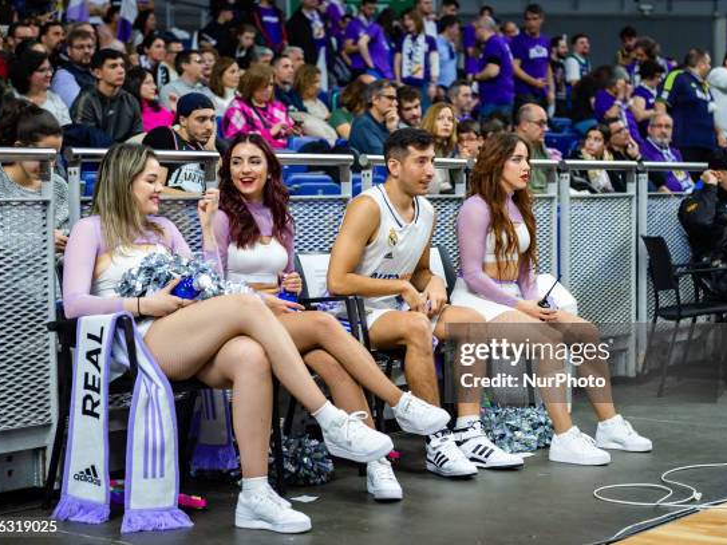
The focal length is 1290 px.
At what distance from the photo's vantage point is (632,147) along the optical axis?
995cm

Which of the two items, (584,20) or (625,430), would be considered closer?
(625,430)

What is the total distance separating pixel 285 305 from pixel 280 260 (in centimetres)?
30

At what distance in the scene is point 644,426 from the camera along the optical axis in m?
6.68

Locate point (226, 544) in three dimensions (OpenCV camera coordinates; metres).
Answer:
(-0.46, 0.92, 4.34)

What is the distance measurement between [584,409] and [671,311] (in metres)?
1.25

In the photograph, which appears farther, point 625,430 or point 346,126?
point 346,126

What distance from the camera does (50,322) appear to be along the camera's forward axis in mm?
4882

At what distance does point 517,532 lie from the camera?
448 cm

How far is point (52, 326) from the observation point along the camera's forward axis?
15.7 feet

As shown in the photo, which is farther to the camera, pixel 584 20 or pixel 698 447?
pixel 584 20

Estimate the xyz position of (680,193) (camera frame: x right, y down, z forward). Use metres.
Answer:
(2.17, -0.54, 8.78)

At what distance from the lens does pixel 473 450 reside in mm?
5618

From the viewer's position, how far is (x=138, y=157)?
16.5ft

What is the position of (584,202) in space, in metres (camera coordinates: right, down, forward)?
(1.33, -0.42, 7.77)

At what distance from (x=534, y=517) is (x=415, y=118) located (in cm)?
442

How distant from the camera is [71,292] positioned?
15.6 ft

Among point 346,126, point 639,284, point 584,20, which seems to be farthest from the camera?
point 584,20

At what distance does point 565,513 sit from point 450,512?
1.40 ft

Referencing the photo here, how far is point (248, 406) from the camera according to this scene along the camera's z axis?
182 inches

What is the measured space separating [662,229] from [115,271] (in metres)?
4.69

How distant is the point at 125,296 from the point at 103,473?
67cm

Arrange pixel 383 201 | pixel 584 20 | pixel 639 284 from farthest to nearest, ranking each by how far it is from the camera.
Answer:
pixel 584 20 → pixel 639 284 → pixel 383 201
